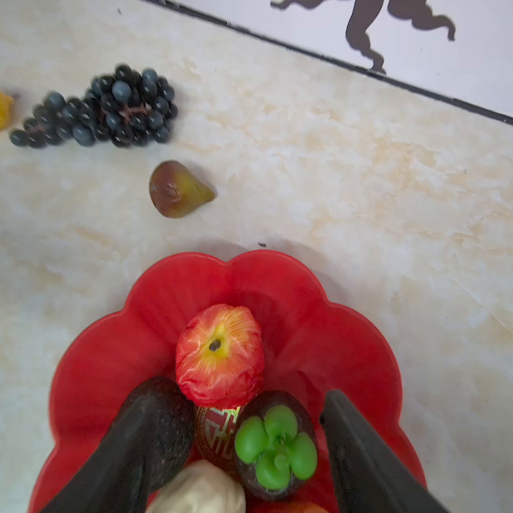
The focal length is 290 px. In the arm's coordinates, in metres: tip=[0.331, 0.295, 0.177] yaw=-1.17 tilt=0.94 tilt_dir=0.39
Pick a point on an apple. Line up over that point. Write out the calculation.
Apple: at (218, 351)
Going straight down, the gripper lands at: (238, 408)
Gap right in the image ≈ -0.015 m
Gap up in the image ≈ 0.032 m
Image right, in the arm's axes = (cos(yaw), sin(yaw)) = (cos(-1.17), sin(-1.17)) = (0.390, -0.921)
Image up, in the arm's axes = (-sin(yaw), cos(yaw)) = (0.921, 0.390)
Move = gap right × image right + gap up × image up = -0.015 × (0.390, -0.921) + 0.032 × (0.921, 0.390) = (0.024, 0.026) m
New position = tip + move = (0.331, 0.295) + (0.024, 0.026) = (0.355, 0.321) m
Distance to move = √(0.024² + 0.026²) = 0.035 m
Lined up to begin with (within 0.02 m)? 0.035 ≥ 0.02, so no
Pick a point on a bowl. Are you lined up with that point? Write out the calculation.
Bowl: at (115, 355)
Going straight down, the gripper lands at: (238, 408)
Gap right in the image ≈ -0.095 m
Gap up in the image ≈ 0.034 m
Image right, in the arm's axes = (cos(yaw), sin(yaw)) = (cos(-1.17), sin(-1.17)) = (0.390, -0.921)
Image up, in the arm's axes = (-sin(yaw), cos(yaw)) = (0.921, 0.390)
Move = gap right × image right + gap up × image up = -0.095 × (0.390, -0.921) + 0.034 × (0.921, 0.390) = (-0.006, 0.101) m
New position = tip + move = (0.331, 0.295) + (-0.006, 0.101) = (0.325, 0.396) m
Distance to move = √((-0.006)² + 0.101²) = 0.101 m
Lined up (within 0.02 m)? 0.101 ≥ 0.02, so no
